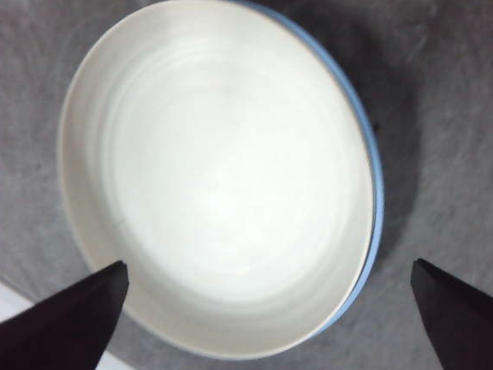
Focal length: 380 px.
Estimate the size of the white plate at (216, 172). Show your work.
True size ≈ 20.5 cm
Opposite edges: (150, 5), (290, 347)
Apparent size = sqrt((290 - 150)^2 + (347 - 5)^2) = 370 px
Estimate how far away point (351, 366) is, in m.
0.238
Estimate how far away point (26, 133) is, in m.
0.342
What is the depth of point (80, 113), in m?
0.263
